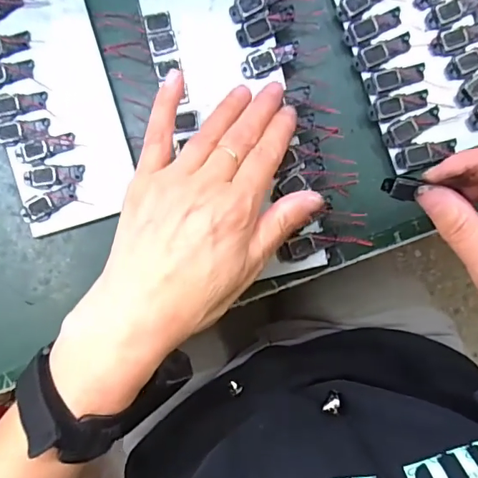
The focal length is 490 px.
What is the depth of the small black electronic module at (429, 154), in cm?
31.9
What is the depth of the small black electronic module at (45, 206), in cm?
32.9
